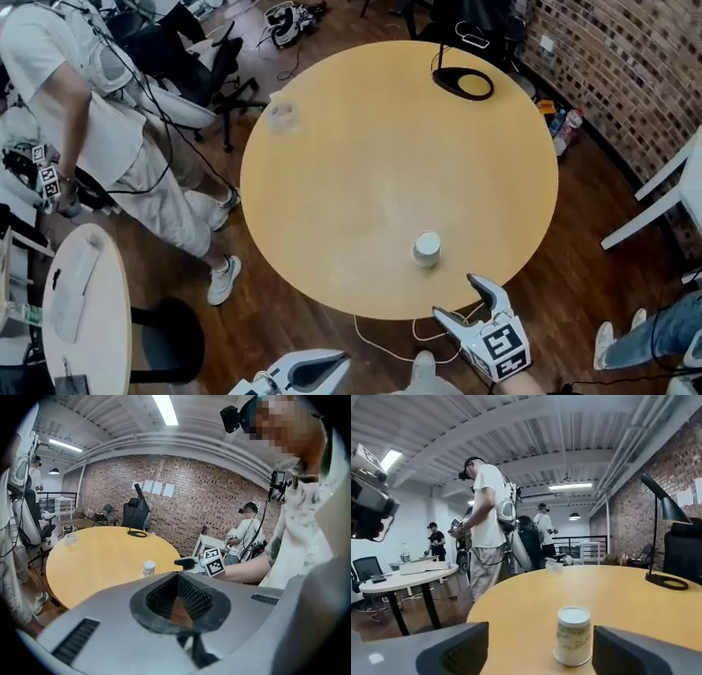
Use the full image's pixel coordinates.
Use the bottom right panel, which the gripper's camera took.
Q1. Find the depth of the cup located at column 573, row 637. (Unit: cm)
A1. 15.3

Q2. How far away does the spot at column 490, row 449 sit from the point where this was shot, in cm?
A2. 270.5

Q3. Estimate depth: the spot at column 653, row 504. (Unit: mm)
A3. 1739

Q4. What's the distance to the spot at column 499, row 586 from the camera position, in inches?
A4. 23.6

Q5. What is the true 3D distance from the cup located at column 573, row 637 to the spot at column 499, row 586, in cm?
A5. 49.8

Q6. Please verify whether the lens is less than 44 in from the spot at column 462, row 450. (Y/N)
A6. N

